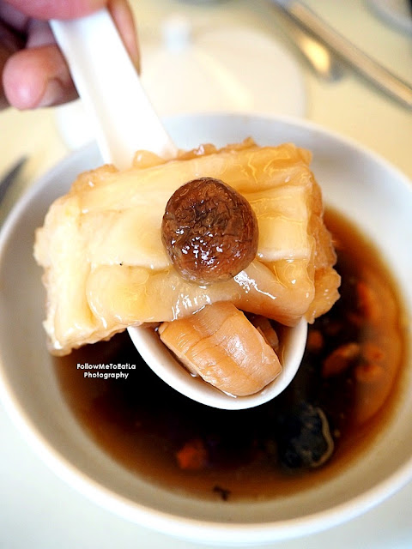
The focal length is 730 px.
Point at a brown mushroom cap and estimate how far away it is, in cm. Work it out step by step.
Pixel: (209, 231)
Edge pixels: (196, 179), (221, 280)
Span in the image = sqrt((221 - 196)**2 + (280 - 179)**2) = 104 px
Actual span ~ 2.2 cm
Distance from the camera = focal length * actual span / span in the image = 730 * 2.2 / 104 = 15.4 cm
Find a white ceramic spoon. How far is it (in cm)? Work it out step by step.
Pixel: (118, 147)
Edge pixels: (81, 20), (239, 407)
Span in the image = sqrt((239 - 81)**2 + (407 - 20)**2) = 418 px
Actual span ~ 11.4 cm
Distance from the camera = focal length * actual span / span in the image = 730 * 11.4 / 418 = 19.9 cm
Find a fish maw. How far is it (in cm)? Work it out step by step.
Pixel: (137, 263)
Edge pixels: (42, 266), (323, 222)
Span in the image = sqrt((323 - 42)**2 + (266 - 222)**2) = 284 px
Actual span ~ 6.7 cm
Distance from the camera = focal length * actual span / span in the image = 730 * 6.7 / 284 = 17.2 cm
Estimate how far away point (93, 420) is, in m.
0.202
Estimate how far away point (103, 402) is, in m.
0.207
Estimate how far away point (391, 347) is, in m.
0.216
